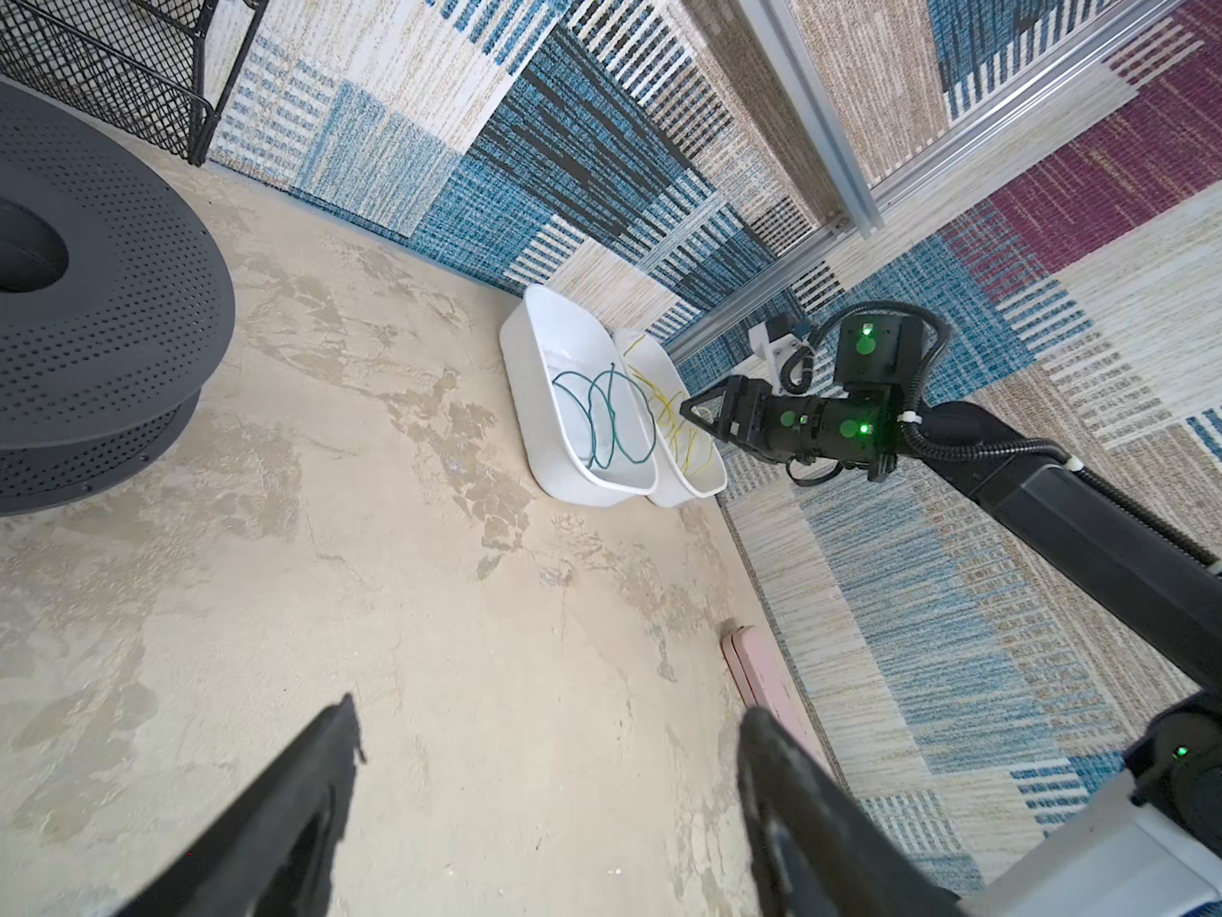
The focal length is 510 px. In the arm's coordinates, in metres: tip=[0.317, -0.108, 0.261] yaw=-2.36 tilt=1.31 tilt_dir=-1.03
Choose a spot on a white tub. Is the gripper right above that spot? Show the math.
White tub: at (558, 437)
Going straight down, the gripper lands at: (169, 873)
Error right in the picture ~ 0.178 m
Error up in the picture ~ 0.311 m
Picture right, in the arm's axes = (cos(yaw), sin(yaw)) = (cos(-2.36), sin(-2.36)) = (-0.710, -0.704)
Picture up, in the arm's axes = (-sin(yaw), cos(yaw)) = (0.704, -0.710)
Move = error right * picture right + error up * picture up = 0.178 * (-0.710, -0.704) + 0.311 * (0.704, -0.710) = (0.093, -0.346) m
New position = tip + move = (0.317, -0.108) + (0.093, -0.346) = (0.410, -0.454) m
Distance to move = sqrt(0.093**2 + (-0.346)**2) = 0.358 m
Lined up (within 0.02 m)? 0.358 >= 0.02, so no
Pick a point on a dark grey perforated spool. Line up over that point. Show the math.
Dark grey perforated spool: at (39, 300)
Going straight down, the gripper lands at: (169, 873)
Error right in the picture ~ -0.154 m
Error up in the picture ~ 0.183 m
Picture right, in the arm's axes = (cos(yaw), sin(yaw)) = (cos(-2.36), sin(-2.36)) = (-0.710, -0.704)
Picture up, in the arm's axes = (-sin(yaw), cos(yaw)) = (0.704, -0.710)
Move = error right * picture right + error up * picture up = -0.154 * (-0.710, -0.704) + 0.183 * (0.704, -0.710) = (0.238, -0.022) m
New position = tip + move = (0.317, -0.108) + (0.238, -0.022) = (0.555, -0.130) m
Distance to move = sqrt(0.238**2 + (-0.022)**2) = 0.239 m
Lined up to begin with (within 0.02 m)? 0.239 >= 0.02, so no
